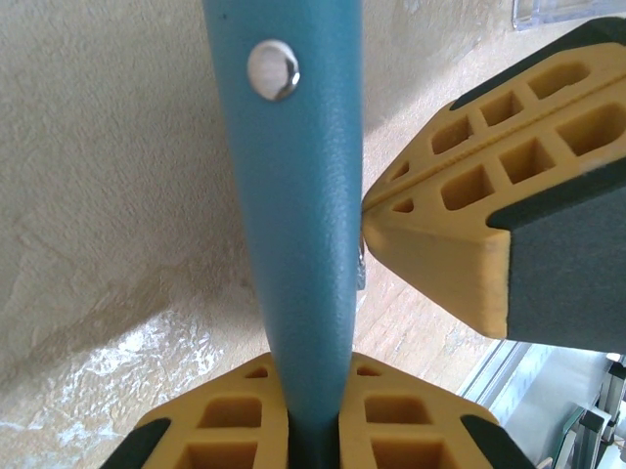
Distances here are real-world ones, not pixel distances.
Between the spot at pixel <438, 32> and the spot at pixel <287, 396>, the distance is 6 inches.
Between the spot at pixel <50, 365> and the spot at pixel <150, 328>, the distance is 1 inch.
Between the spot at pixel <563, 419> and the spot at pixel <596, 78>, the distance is 26 inches.
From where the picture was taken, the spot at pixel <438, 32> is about 6 inches away.
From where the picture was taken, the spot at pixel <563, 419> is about 22 inches away.
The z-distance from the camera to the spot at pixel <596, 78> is 3 inches.
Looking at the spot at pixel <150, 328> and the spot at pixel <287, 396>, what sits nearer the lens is the spot at pixel <287, 396>.
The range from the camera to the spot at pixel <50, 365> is 4 inches.
